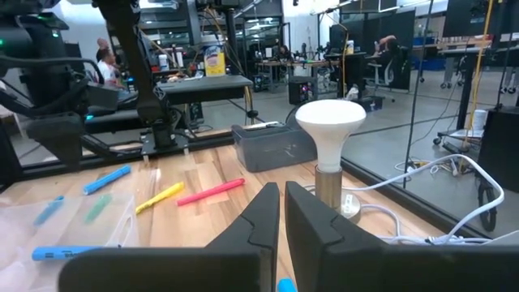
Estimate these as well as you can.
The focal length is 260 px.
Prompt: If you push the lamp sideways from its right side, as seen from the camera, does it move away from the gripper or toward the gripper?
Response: toward the gripper

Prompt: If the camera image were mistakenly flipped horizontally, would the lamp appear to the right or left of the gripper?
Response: left

